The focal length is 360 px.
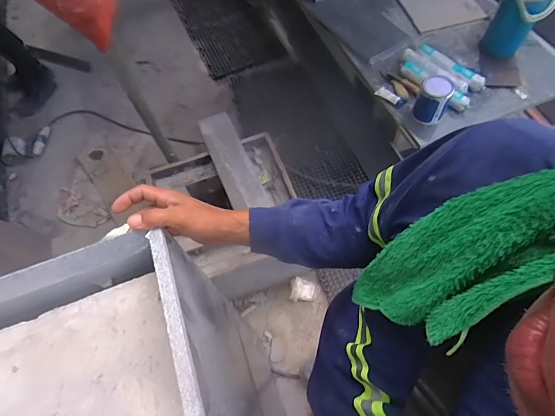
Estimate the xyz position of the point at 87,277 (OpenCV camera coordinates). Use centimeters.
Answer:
(-26.9, 9.9, 50.6)

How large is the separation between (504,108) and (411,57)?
0.36 metres

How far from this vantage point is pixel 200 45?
7.490 feet

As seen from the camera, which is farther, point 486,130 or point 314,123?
point 314,123

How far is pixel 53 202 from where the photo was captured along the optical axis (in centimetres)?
186.8

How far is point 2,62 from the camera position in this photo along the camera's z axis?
6.963 feet

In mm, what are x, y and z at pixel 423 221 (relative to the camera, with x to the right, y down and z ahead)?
(112, 10, 273)

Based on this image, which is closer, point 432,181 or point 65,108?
point 432,181

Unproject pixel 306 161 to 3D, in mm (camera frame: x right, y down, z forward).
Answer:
(149, -242, 1859)

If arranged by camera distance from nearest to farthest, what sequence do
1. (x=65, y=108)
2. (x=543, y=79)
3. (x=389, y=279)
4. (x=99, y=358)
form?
1. (x=389, y=279)
2. (x=99, y=358)
3. (x=543, y=79)
4. (x=65, y=108)

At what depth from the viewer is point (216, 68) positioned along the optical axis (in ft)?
7.15

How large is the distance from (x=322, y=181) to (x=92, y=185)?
46.63 inches

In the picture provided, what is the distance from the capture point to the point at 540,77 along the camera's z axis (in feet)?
4.04

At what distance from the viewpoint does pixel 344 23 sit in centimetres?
143.6

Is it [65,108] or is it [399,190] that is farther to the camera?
[65,108]

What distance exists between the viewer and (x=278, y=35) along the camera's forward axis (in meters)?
2.41

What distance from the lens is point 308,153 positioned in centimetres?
188.8

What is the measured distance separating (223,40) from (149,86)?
529 millimetres

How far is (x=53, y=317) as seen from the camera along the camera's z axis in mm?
483

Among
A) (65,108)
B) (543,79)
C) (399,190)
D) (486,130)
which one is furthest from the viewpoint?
(65,108)

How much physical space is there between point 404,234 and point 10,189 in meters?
2.26

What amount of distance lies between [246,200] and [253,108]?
919mm

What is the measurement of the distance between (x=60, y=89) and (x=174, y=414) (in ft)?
7.80
